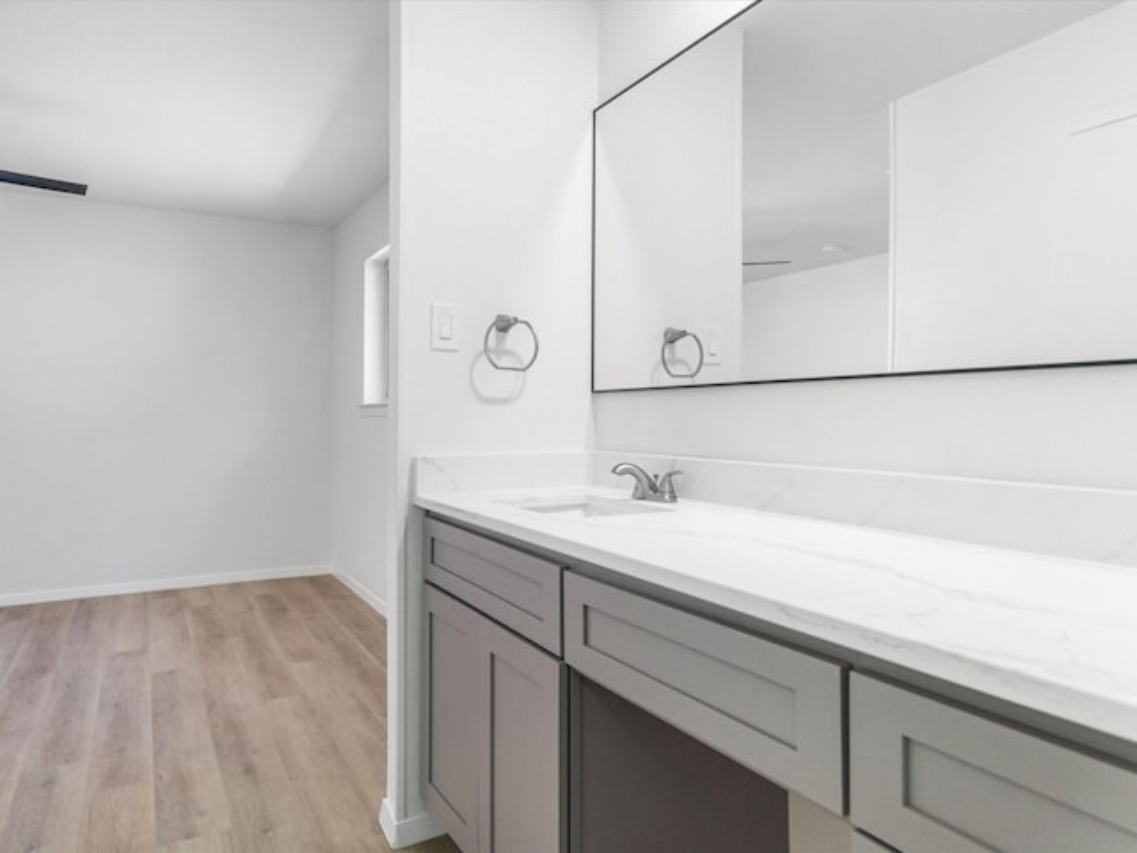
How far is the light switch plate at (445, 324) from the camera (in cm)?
190.5
